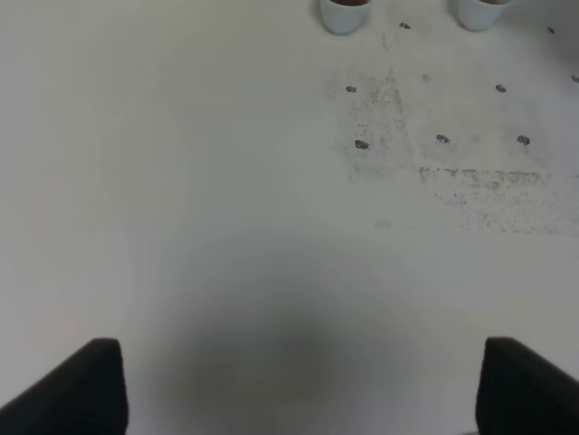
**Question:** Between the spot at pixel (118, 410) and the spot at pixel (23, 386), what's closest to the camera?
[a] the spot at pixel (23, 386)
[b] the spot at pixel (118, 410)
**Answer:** [b]

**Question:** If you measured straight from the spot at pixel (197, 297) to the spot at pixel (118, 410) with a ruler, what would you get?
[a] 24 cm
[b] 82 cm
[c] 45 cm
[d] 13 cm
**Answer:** [a]

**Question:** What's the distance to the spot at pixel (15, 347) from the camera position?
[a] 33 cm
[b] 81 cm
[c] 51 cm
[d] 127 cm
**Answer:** [a]

